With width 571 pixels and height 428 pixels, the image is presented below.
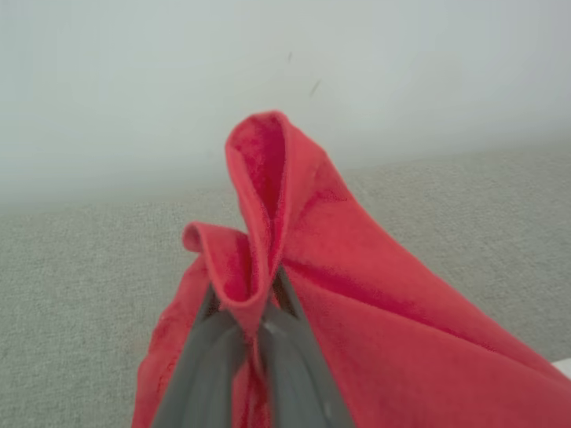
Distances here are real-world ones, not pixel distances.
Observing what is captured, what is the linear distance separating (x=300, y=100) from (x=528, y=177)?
234 mm

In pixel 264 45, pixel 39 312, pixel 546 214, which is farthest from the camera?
pixel 264 45

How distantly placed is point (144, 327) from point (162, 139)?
0.289 metres

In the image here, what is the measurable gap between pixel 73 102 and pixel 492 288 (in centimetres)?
37.7

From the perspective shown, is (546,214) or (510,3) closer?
(546,214)

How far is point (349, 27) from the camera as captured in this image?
0.412 meters

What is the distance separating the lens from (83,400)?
0.441 ft

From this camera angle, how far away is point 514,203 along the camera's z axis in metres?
0.294

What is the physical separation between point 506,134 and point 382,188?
1.342 feet

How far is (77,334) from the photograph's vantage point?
0.511 ft

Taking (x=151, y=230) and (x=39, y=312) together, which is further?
(x=151, y=230)

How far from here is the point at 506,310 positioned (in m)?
0.208

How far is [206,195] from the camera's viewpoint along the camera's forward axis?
0.834 feet

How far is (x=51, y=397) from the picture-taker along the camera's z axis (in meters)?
0.133

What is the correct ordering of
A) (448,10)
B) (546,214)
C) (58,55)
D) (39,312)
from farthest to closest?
(448,10) > (58,55) > (546,214) > (39,312)

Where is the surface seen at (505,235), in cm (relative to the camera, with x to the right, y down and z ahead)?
(14.0, 1.4, 26.0)

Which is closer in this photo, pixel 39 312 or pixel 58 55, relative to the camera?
pixel 39 312

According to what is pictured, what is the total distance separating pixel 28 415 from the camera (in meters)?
0.127

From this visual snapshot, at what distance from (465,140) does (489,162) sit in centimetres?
25.5

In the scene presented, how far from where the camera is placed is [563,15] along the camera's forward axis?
499 millimetres

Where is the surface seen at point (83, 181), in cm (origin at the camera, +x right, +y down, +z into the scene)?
(-22.5, -3.8, 40.2)

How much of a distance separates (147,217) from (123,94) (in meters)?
0.201

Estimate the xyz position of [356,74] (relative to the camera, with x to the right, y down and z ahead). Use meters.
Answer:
(0.078, -0.155, 0.449)
